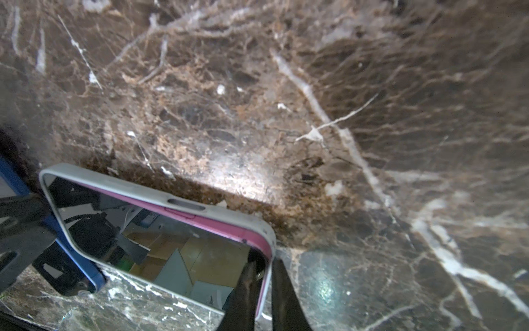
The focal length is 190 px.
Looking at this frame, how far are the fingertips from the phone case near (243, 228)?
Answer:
22 millimetres.
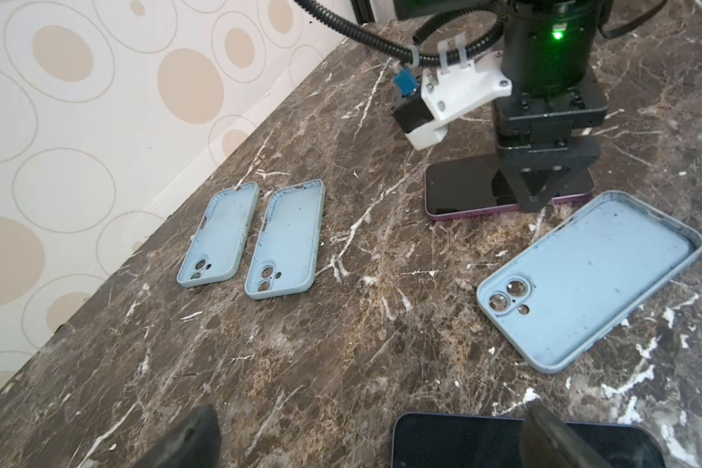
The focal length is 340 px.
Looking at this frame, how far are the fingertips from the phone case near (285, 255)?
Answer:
293 millimetres.
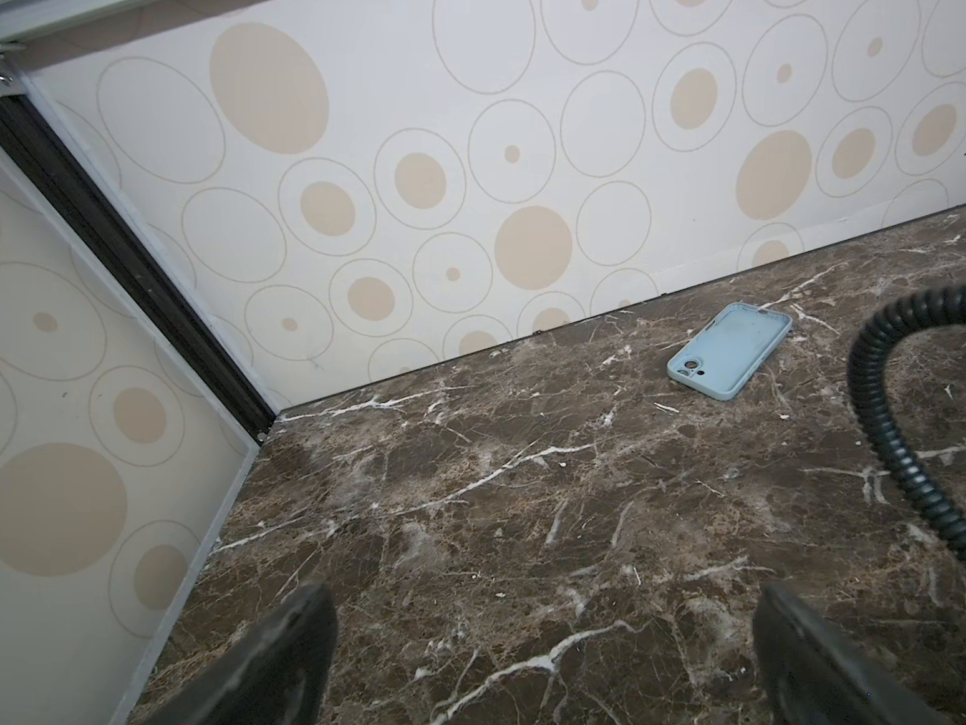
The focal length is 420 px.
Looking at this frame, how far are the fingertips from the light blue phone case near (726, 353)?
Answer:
421 millimetres.
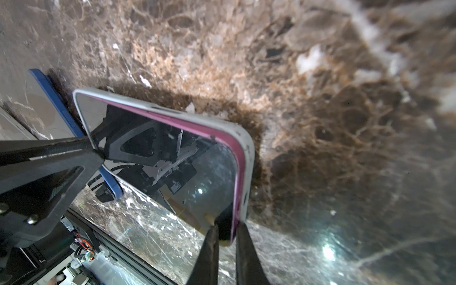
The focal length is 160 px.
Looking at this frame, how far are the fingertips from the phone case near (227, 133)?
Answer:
57 millimetres.
